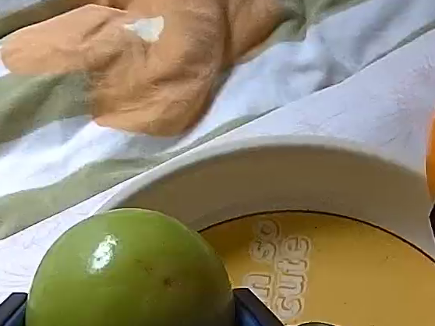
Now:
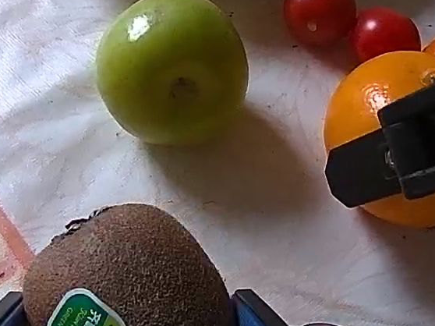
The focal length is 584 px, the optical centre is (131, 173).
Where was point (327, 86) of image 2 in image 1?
out of view
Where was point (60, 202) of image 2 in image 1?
out of view
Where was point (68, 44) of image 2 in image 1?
out of view
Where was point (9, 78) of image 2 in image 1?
out of view
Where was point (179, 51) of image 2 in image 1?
out of view
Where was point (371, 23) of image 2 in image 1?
out of view
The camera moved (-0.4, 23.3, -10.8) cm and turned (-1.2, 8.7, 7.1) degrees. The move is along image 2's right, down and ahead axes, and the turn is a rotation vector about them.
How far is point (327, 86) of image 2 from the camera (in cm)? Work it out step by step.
Match in image 1: out of view, so can't triangulate
Depth ~ 22.8 cm
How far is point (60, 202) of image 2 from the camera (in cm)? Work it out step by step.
Match in image 1: out of view, so can't triangulate
Depth ~ 20.5 cm
